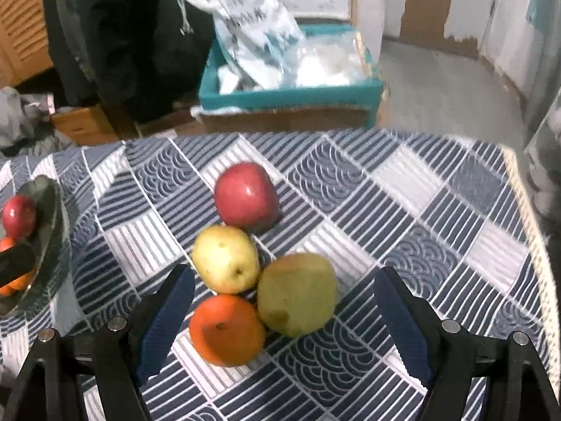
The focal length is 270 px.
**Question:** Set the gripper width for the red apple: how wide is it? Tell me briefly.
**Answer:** Around 6.1cm across.

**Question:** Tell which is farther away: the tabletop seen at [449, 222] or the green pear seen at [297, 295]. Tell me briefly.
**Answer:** That would be the tabletop.

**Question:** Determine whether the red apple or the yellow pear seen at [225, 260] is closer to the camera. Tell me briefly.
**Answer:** The yellow pear sits closer.

